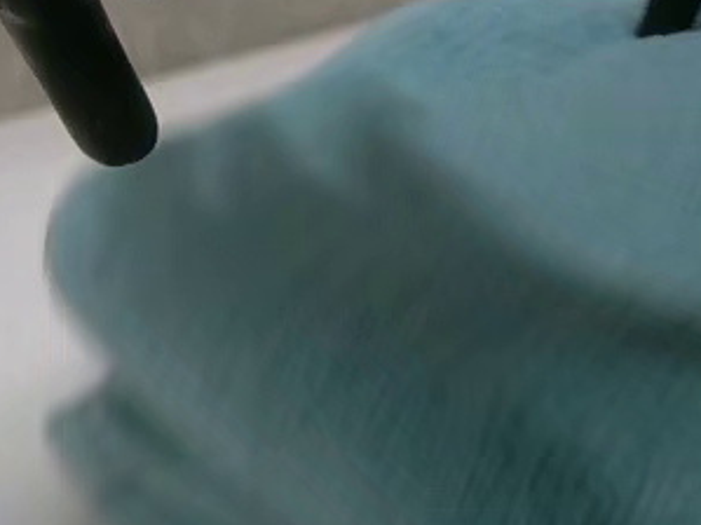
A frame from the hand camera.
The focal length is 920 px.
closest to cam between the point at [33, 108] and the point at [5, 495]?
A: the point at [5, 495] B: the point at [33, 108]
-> A
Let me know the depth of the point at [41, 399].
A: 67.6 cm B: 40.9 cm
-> B
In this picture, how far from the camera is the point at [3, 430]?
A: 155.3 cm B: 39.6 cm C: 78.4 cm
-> B
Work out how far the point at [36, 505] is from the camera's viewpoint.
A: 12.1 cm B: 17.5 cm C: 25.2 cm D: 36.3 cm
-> D
